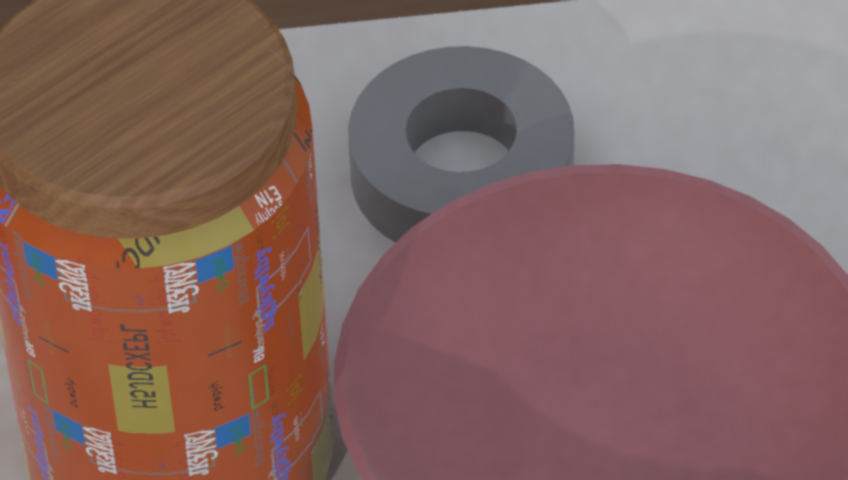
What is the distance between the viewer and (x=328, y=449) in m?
0.937

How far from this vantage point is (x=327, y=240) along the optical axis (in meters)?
1.001

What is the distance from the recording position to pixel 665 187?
0.968 metres

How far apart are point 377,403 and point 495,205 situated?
69 millimetres

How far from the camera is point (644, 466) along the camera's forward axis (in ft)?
3.093

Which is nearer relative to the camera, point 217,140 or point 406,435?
point 217,140

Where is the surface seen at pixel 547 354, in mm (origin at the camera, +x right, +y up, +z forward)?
(34, -32, 968)

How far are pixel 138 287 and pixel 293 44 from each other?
0.232m

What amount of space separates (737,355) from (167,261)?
0.203m

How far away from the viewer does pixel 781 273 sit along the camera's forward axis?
0.958 metres

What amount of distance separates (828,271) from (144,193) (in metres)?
0.220

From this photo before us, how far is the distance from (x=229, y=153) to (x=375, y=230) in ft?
0.610

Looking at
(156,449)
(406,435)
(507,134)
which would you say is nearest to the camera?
(156,449)

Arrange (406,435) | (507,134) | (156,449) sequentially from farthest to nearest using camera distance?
(507,134)
(406,435)
(156,449)

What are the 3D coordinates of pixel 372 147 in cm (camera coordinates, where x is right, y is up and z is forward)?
(-1.5, 2.6, 99.8)

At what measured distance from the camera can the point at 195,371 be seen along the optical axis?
33.81 inches

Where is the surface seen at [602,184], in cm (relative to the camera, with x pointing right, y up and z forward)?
(5.0, 1.5, 97.0)

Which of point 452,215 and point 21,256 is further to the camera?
point 452,215

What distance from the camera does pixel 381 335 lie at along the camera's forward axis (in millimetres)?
947

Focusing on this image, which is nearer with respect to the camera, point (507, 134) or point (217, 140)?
point (217, 140)

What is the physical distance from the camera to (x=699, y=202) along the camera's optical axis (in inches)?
38.05

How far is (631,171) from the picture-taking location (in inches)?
38.11

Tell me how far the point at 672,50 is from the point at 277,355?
0.221m
